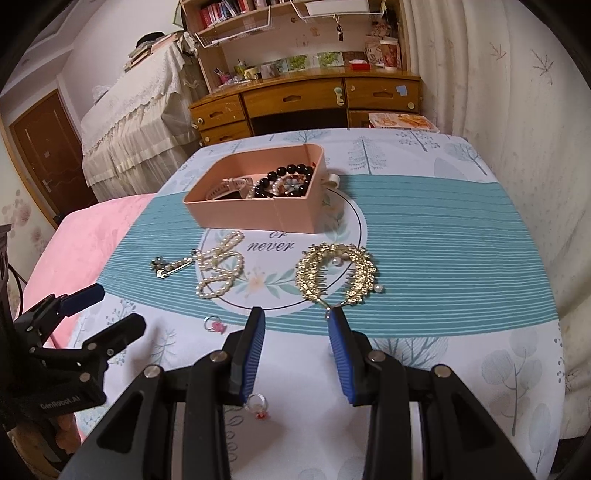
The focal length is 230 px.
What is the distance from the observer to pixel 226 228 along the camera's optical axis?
28.1 centimetres

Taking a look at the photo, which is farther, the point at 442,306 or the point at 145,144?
the point at 145,144

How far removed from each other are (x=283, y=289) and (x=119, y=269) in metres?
0.288

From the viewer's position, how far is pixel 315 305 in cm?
19.2

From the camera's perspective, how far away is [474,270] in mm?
173

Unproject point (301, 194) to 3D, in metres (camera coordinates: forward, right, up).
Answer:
(0.265, 0.006, 0.072)

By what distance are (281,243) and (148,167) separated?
150.4 centimetres

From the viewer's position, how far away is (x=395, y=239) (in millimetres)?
219

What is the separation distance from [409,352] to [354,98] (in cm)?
101.5

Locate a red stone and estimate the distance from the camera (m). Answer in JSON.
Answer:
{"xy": [258, 404], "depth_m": 0.145}

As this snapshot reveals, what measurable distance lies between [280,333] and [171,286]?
5.86 inches

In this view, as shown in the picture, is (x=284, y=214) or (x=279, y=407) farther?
(x=284, y=214)

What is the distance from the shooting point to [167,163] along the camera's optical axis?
1.176 meters

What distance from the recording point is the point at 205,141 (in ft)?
3.723

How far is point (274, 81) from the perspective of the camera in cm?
81.5

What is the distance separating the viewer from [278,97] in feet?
2.860

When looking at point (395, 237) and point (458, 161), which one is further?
point (458, 161)

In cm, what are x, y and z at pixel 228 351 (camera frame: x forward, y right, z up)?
(8.1, -2.7, -3.9)
